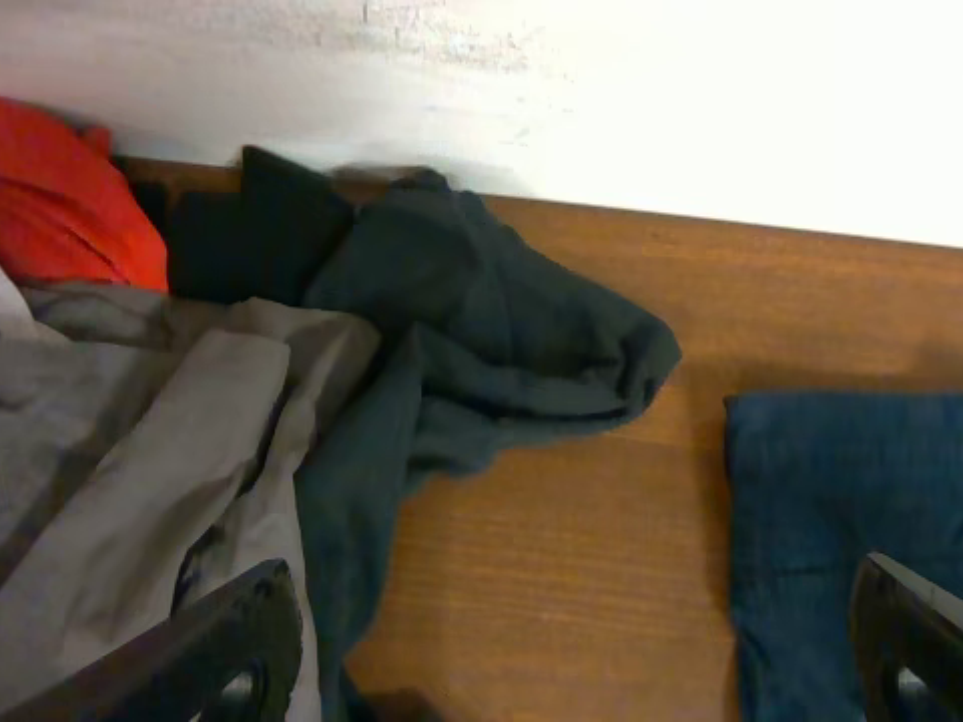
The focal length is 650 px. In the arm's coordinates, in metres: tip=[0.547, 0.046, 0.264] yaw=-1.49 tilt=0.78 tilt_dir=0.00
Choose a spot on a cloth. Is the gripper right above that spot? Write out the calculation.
Cloth: pixel (59, 221)
Going straight down, the gripper lands at: (540, 582)
Gap right in the picture ≈ -0.260 m
Gap up in the picture ≈ 0.180 m
Picture right, in the arm's axes = (cos(yaw), sin(yaw)) = (cos(-1.49), sin(-1.49)) = (0.081, -0.997)
Picture up, in the arm's axes = (-sin(yaw), cos(yaw)) = (0.997, 0.081)
Move = gap right * picture right + gap up * picture up = -0.260 * (0.081, -0.997) + 0.180 * (0.997, 0.081) = (0.158, 0.274) m
Goal = tip + move = (0.547, 0.046) + (0.158, 0.274) = (0.705, 0.320) m
Distance to move = sqrt(0.158^2 + 0.274^2) = 0.316 m
Lined up (within 0.02 m)? 0.316 >= 0.02, so no
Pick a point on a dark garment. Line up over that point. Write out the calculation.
Dark garment: pixel (494, 398)
Going straight down, the gripper lands at: (540, 582)
Gap right in the picture ≈ -0.025 m
Gap up in the picture ≈ 0.085 m
Picture right, in the arm's axes = (cos(yaw), sin(yaw)) = (cos(-1.49), sin(-1.49)) = (0.081, -0.997)
Picture up, in the arm's axes = (-sin(yaw), cos(yaw)) = (0.997, 0.081)
Move = gap right * picture right + gap up * picture up = -0.025 * (0.081, -0.997) + 0.085 * (0.997, 0.081) = (0.083, 0.032) m
Goal = tip + move = (0.547, 0.046) + (0.083, 0.032) = (0.630, 0.078) m
Distance to move = sqrt(0.083^2 + 0.032^2) = 0.089 m
Lined up already (within 0.02 m)? 0.089 >= 0.02, so no
